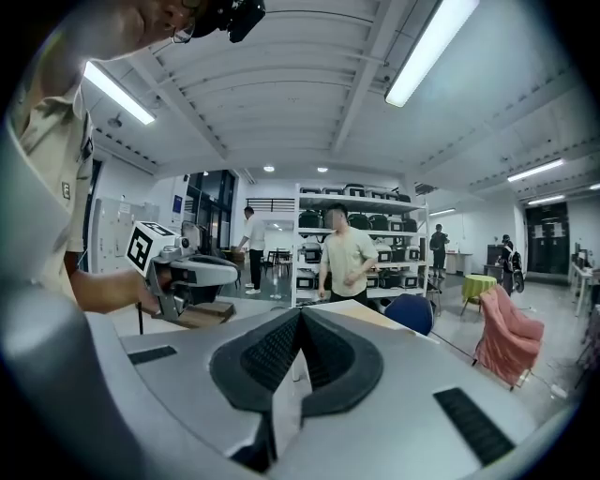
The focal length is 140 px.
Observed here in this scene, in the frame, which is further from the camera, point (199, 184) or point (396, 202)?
point (199, 184)

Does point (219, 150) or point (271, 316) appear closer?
point (271, 316)

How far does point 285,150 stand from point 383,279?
8.548 ft

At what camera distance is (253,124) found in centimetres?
161.4

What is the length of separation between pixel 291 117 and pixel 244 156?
1.098 m

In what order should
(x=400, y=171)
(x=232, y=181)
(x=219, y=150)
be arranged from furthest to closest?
(x=232, y=181) > (x=400, y=171) > (x=219, y=150)

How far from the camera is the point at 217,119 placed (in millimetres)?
1406

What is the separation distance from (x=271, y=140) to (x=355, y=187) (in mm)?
1527

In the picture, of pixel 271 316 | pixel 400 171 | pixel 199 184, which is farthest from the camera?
pixel 199 184

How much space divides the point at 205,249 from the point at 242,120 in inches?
156.77

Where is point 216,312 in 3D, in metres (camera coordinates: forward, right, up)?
(1.870, -1.347, -1.158)

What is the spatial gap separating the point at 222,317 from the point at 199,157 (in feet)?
9.755

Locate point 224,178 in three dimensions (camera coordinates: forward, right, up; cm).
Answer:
(562.9, -349.5, 271.3)

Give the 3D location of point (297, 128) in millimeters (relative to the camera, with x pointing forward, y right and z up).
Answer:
(1745, -65, 1590)

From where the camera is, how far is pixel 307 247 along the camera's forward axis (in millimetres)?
1834

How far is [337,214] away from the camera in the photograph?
1.312m

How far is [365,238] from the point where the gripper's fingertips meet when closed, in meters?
1.317

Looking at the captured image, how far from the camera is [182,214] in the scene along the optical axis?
129.50 inches

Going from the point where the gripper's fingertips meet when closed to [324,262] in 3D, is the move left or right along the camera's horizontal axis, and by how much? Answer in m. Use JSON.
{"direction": "right", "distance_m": 0.253}

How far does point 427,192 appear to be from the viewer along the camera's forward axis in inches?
158.07

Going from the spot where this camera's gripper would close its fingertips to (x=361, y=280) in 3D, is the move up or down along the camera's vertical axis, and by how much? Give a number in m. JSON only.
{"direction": "down", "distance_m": 0.365}

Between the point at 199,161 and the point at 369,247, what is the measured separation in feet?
10.606

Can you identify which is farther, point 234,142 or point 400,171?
point 400,171

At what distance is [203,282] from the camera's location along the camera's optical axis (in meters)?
0.180

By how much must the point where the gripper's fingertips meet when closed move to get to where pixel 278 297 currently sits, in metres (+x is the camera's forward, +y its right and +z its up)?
(2.307, -0.411, -1.006)

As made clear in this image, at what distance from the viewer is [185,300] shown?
0.617 ft

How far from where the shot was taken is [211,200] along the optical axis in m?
4.969
